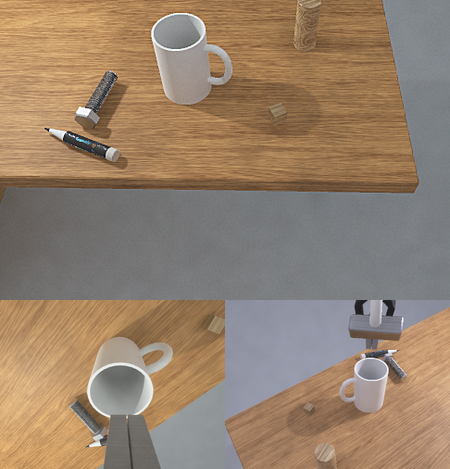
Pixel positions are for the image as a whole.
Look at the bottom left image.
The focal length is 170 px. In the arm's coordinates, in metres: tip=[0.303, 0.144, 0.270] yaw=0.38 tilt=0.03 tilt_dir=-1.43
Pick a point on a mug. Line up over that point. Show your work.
Mug: at (124, 380)
Going straight down, the gripper lands at: (120, 345)
Error right in the picture: about 0.007 m
Error up in the picture: about -0.056 m
Picture right, in the arm's axes = (cos(yaw), sin(yaw)) = (cos(0.38), sin(0.38)) = (0.929, 0.371)
Picture up, in the arm's axes = (-sin(yaw), cos(yaw)) = (-0.371, 0.929)
Move = error right * picture right + error up * picture up = 0.007 * (0.929, 0.371) + (-0.056) * (-0.371, 0.929) = (0.027, -0.049) m
Goal = tip + move = (0.303, 0.144) + (0.027, -0.049) = (0.330, 0.095) m
Distance to move = sqrt(0.027^2 + (-0.049)^2) = 0.056 m
Lined up before moving (within 0.02 m)? 0.056 >= 0.02, so no
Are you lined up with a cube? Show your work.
Cube: at (214, 323)
Going straight down, the gripper lands at: (120, 345)
Error right in the picture: about 0.127 m
Error up in the picture: about 0.034 m
Picture right, in the arm's axes = (cos(yaw), sin(yaw)) = (cos(0.38), sin(0.38)) = (0.929, 0.371)
Picture up, in the arm's axes = (-sin(yaw), cos(yaw)) = (-0.371, 0.929)
Move = error right * picture right + error up * picture up = 0.127 * (0.929, 0.371) + 0.034 * (-0.371, 0.929) = (0.105, 0.079) m
Goal = tip + move = (0.303, 0.144) + (0.105, 0.079) = (0.408, 0.223) m
Distance to move = sqrt(0.105^2 + 0.079^2) = 0.131 m
Lined up (within 0.02 m)? 0.131 >= 0.02, so no
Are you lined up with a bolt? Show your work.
Bolt: at (88, 420)
Going straight down, the gripper lands at: (120, 345)
Error right in the picture: about -0.057 m
Error up in the picture: about -0.137 m
Picture right, in the arm's axes = (cos(yaw), sin(yaw)) = (cos(0.38), sin(0.38)) = (0.929, 0.371)
Picture up, in the arm's axes = (-sin(yaw), cos(yaw)) = (-0.371, 0.929)
Move = error right * picture right + error up * picture up = -0.057 * (0.929, 0.371) + (-0.137) * (-0.371, 0.929) = (-0.002, -0.148) m
Goal = tip + move = (0.303, 0.144) + (-0.002, -0.148) = (0.301, -0.004) m
Distance to move = sqrt((-0.002)^2 + (-0.148)^2) = 0.148 m
Lined up (within 0.02 m)? 0.148 >= 0.02, so no
